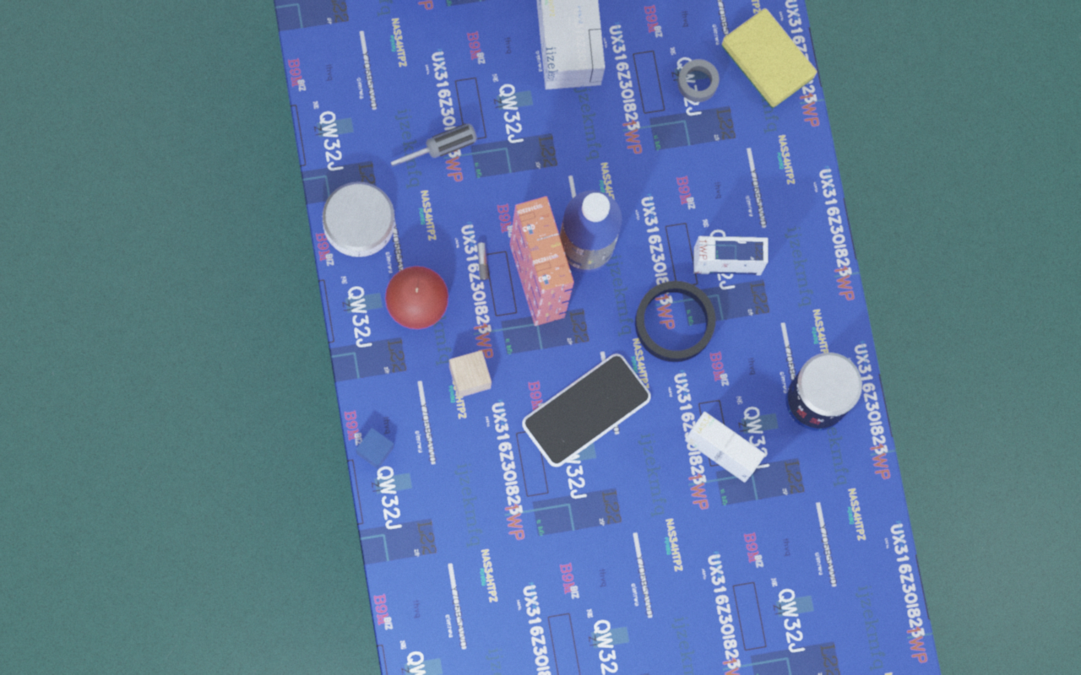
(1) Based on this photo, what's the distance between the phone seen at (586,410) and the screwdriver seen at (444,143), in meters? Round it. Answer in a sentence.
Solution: In the real scene, the phone seen at (586,410) and the screwdriver seen at (444,143) are separated by 0.4 m, point to point.
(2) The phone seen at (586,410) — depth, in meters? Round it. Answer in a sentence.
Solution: The distance between the lens and the phone seen at (586,410) is 3.0 m.
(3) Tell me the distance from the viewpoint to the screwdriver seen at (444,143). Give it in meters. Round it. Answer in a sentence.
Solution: The distance from the camera to the screwdriver seen at (444,143) is 3.1 m.
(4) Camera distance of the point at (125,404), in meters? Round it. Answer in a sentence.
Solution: The camera sees the point at (125,404) at a depth of 3.9 m.
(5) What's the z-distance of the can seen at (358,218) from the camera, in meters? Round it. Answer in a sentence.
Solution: The range from the camera to the can seen at (358,218) is 3.1 m.
